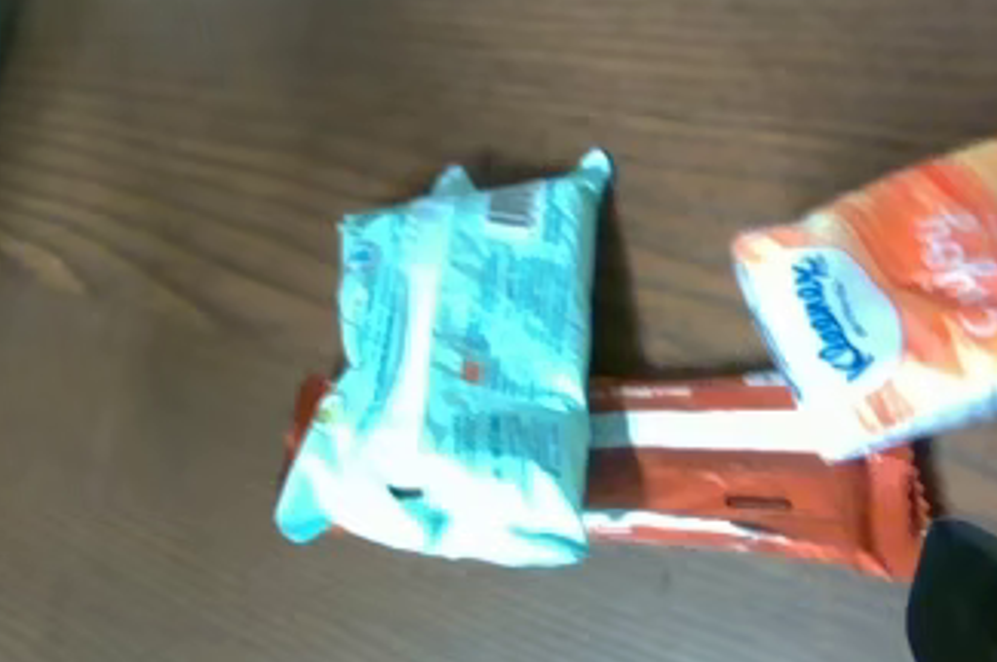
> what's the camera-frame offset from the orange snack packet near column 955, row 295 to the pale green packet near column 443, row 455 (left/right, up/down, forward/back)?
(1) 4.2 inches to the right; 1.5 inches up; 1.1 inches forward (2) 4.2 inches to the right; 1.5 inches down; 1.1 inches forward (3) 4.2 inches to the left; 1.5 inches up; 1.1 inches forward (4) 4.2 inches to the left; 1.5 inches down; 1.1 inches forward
(4) 4.2 inches to the left; 1.5 inches down; 1.1 inches forward
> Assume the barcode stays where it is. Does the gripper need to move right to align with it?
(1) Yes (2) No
(1) Yes
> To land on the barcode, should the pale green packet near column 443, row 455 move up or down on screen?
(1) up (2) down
(1) up
